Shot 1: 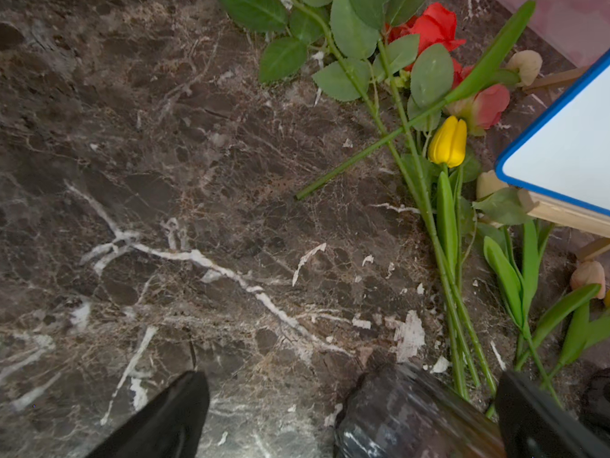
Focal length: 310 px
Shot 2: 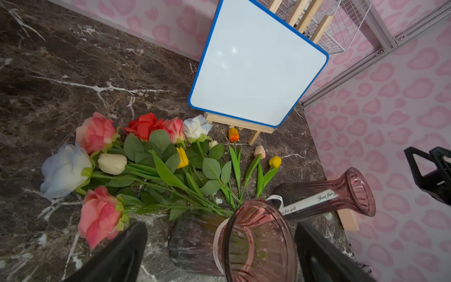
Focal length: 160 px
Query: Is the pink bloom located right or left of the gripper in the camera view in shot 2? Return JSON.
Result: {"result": "left"}
